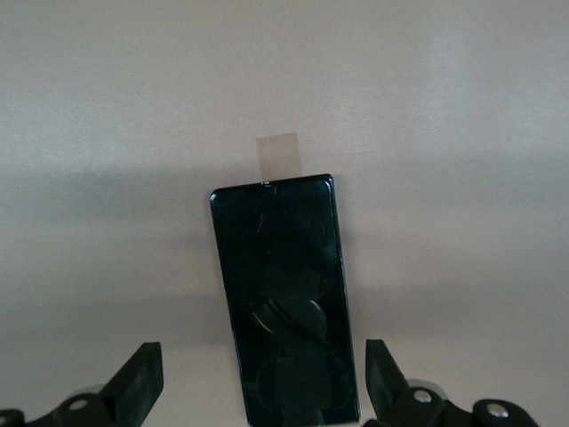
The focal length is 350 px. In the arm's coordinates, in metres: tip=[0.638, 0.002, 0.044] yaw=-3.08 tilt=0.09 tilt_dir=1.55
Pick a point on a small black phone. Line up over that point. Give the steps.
Small black phone: at (277, 233)
Spot straight below the gripper: (269, 314)
Error right in the image ≈ 0.006 m
Error up in the image ≈ 0.047 m
Image right, in the arm's axes = (cos(yaw), sin(yaw)) = (cos(-3.08), sin(-3.08)) = (-0.998, -0.062)
Image up, in the arm's axes = (-sin(yaw), cos(yaw)) = (0.062, -0.998)
Move = error right × image right + error up × image up = 0.006 × (-0.998, -0.062) + 0.047 × (0.062, -0.998) = (-0.003, -0.047) m
Goal = tip + move = (0.638, 0.002) + (-0.003, -0.047) = (0.635, -0.045) m
Length of the move = √((-0.003)² + (-0.047)²) = 0.047 m
Lined up before the move (within 0.02 m)? 0.047 ≥ 0.02, so no
